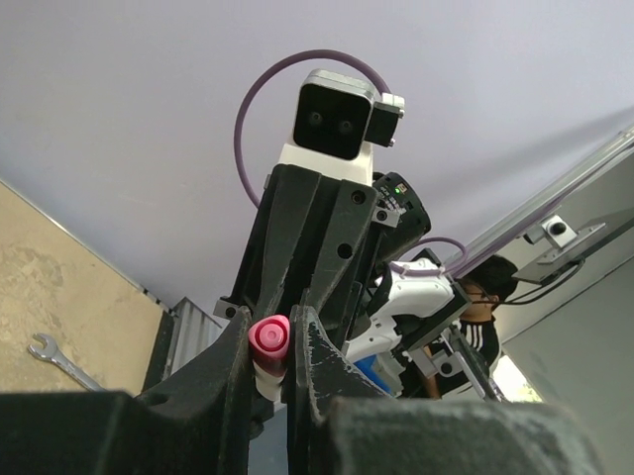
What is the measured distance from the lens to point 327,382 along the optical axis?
0.286 ft

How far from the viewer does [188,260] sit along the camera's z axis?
0.770 m

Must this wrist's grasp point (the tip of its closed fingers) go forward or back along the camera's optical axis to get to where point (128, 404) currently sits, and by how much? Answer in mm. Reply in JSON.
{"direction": "back", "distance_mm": 110}

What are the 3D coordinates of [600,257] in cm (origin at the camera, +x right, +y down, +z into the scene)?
(192.9, 13.9, 293.3)

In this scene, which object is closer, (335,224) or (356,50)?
(335,224)

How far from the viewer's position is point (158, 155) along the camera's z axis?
67.9 cm

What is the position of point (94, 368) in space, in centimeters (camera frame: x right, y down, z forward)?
(-28.3, 16.7, 52.7)

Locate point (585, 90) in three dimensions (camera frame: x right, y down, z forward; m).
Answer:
(0.461, -0.252, 0.741)

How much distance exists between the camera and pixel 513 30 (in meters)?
0.676

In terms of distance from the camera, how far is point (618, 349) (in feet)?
8.873

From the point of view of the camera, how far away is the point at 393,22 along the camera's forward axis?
0.644 metres

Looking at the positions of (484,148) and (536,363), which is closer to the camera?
(484,148)

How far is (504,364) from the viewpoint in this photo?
3.185 meters

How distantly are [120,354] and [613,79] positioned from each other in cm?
90.9

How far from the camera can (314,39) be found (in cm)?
63.8

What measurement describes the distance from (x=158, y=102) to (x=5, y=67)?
213 millimetres

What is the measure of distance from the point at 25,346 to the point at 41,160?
0.327 metres

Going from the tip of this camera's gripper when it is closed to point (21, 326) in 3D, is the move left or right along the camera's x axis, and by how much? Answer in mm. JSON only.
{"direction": "left", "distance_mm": 332}

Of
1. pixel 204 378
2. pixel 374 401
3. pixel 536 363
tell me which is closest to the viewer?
pixel 374 401

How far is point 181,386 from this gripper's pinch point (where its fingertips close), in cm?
6.8

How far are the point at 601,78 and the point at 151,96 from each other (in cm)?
74.6

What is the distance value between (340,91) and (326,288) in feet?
0.361

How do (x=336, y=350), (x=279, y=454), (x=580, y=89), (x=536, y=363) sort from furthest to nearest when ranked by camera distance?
(x=536, y=363), (x=580, y=89), (x=279, y=454), (x=336, y=350)

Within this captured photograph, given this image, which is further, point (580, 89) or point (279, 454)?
point (580, 89)

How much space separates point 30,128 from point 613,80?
959 millimetres

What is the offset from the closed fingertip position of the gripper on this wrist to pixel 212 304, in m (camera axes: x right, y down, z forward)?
(-0.192, 0.105, 0.677)

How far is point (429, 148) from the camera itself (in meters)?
0.743
